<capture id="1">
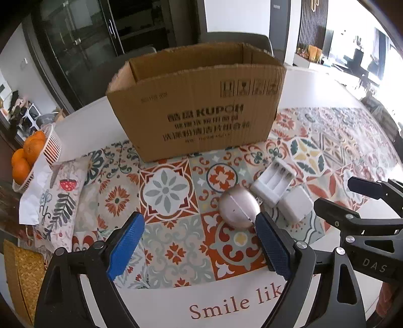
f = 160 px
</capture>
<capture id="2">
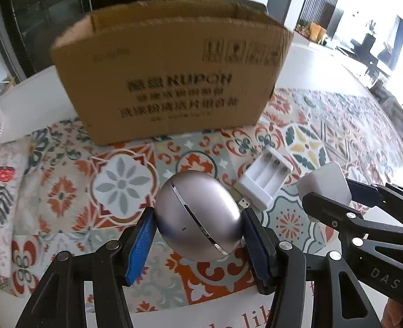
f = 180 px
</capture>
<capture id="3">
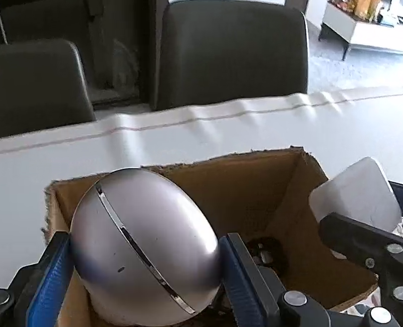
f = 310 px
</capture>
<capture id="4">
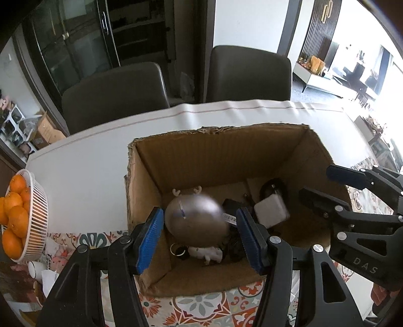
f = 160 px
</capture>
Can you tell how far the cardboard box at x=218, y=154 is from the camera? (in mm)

189

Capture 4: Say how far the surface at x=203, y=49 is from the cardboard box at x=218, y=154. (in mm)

1165

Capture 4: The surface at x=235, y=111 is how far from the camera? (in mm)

394

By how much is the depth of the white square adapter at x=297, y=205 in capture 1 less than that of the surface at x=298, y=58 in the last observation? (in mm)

1440

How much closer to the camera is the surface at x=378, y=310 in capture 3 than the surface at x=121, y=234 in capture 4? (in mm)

166

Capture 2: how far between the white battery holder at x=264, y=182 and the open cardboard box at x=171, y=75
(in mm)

157

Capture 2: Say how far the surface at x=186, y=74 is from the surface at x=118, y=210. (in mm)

161

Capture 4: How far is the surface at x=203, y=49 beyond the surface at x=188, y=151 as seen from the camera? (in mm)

741

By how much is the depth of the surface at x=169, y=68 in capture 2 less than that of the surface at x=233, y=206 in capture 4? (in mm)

91

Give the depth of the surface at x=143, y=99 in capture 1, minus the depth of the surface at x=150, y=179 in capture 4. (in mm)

-43

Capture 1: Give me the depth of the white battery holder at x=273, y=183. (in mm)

222

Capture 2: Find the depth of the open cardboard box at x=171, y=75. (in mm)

151

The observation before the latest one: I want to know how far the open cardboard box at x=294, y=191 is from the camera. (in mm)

308

